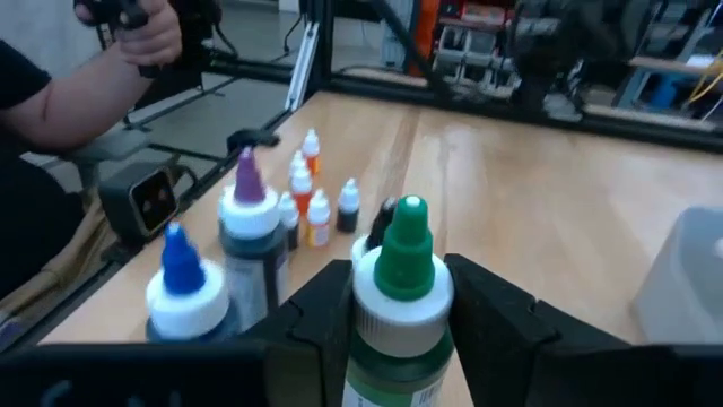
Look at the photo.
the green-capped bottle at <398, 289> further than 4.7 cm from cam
Yes.
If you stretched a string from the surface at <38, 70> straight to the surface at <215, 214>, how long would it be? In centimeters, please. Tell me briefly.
Just about 51.3 cm.
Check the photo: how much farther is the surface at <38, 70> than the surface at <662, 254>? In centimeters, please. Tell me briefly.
I'd say 32.7 cm.
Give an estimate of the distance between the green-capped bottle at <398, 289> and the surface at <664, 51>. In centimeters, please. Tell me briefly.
~48.8 cm
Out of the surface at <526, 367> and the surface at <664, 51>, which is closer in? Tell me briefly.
That's the surface at <526, 367>.
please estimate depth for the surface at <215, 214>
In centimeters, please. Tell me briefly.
The camera is 32.3 cm from the surface at <215, 214>.
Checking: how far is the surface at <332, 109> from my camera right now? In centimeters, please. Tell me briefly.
Estimated at 57.0 cm.
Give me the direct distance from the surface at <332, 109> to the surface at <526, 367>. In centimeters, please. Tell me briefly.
Just about 54.4 cm.
